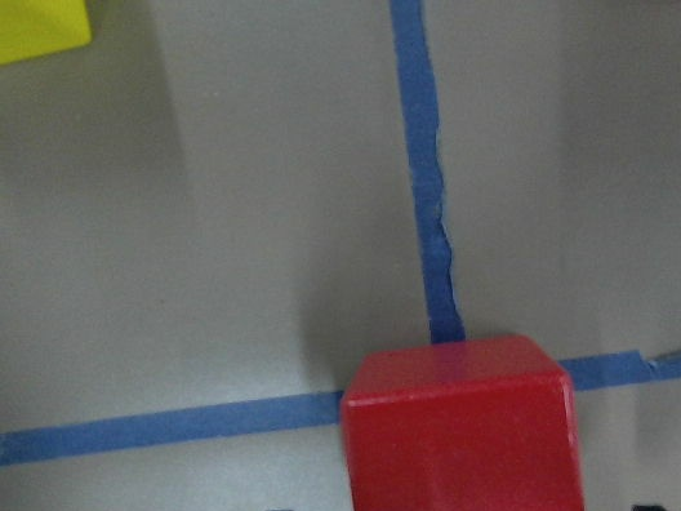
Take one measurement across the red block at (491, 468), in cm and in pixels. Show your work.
Real size ≈ 4.9 cm
Opposite edges: (351, 485), (578, 458)
Apparent size = √((578 - 351)² + (485 - 458)²) = 229 px
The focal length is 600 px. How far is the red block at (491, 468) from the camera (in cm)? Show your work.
Distance from the camera = focal length · real size / apparent size = 600 · 4.9 / 229 = 12.8 cm
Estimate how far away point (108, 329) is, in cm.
17.5
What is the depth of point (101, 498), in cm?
18.1
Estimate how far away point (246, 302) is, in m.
0.17
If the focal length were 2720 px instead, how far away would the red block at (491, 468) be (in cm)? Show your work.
Distance from the camera = focal length · real size / apparent size = 2720 · 4.9 / 229 = 58.2 cm
